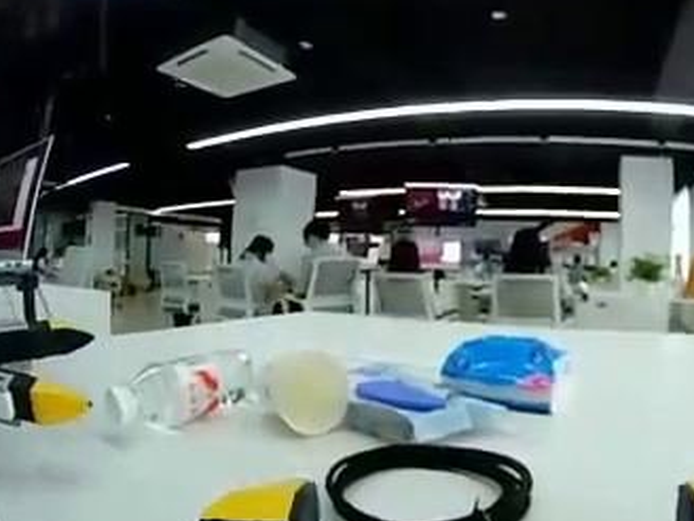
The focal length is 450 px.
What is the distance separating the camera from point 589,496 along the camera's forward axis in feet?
0.80

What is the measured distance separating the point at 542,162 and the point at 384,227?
2171mm

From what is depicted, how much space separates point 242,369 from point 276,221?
5093 millimetres

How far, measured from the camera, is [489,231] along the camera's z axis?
4.95 meters

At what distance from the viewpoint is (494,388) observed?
44.7cm

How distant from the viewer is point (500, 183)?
5.01 metres

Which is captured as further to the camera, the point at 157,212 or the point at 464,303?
the point at 157,212

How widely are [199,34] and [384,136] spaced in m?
2.64

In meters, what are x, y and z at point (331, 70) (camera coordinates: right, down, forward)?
(-0.243, -1.753, 3.998)

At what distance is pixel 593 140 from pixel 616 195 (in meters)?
0.71

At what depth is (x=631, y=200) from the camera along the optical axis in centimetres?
428.4

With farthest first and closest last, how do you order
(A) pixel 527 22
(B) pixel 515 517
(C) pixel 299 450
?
(A) pixel 527 22
(C) pixel 299 450
(B) pixel 515 517

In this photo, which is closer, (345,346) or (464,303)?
(345,346)

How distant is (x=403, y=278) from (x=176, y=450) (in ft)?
9.04

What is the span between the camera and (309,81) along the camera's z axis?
419.1 cm

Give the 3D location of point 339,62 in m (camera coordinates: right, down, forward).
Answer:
(-0.166, -1.765, 3.826)

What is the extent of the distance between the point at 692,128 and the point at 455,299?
3.32 meters

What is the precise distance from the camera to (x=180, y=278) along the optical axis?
16.722ft

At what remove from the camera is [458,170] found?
523.6 centimetres

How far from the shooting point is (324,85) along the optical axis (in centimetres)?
428.6

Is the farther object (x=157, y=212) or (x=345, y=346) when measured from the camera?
(x=157, y=212)

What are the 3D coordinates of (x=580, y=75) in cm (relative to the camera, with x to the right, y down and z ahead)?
(198.4, -174.0, 344.3)

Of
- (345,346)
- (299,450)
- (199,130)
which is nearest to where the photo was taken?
(299,450)
